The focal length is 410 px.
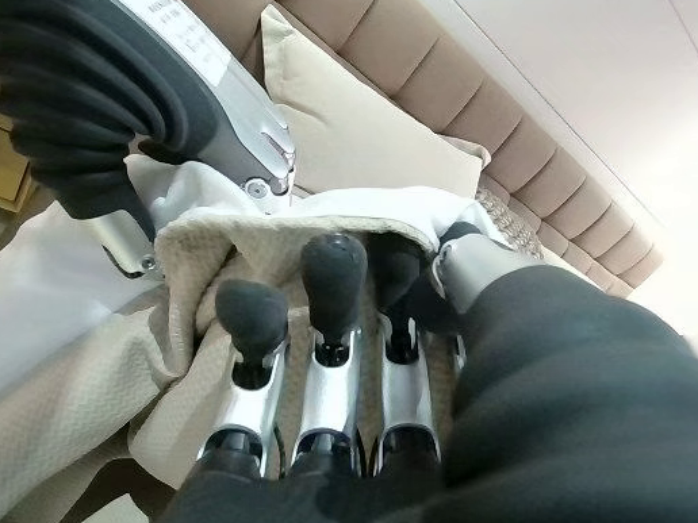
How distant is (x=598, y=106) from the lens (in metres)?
1.319

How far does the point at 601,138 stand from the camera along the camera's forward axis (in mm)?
1407

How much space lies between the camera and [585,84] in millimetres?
1264

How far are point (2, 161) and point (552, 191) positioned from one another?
4.626 feet

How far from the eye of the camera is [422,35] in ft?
3.244

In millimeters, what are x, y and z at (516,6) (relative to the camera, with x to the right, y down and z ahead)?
(455, -694, 1099)

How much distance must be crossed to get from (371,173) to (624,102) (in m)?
1.001

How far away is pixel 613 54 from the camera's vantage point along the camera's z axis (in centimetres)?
119.1

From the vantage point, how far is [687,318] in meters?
2.243

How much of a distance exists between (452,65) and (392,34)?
180mm

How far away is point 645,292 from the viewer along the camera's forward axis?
6.725ft

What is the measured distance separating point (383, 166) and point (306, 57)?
28.6 cm

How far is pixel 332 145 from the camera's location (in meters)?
0.833

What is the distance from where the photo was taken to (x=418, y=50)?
3.299ft

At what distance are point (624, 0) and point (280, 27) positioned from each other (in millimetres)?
923

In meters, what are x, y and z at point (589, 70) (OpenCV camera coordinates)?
(0.735, -0.583, 1.232)

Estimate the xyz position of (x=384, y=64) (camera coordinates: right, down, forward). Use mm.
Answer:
(92, -489, 1012)
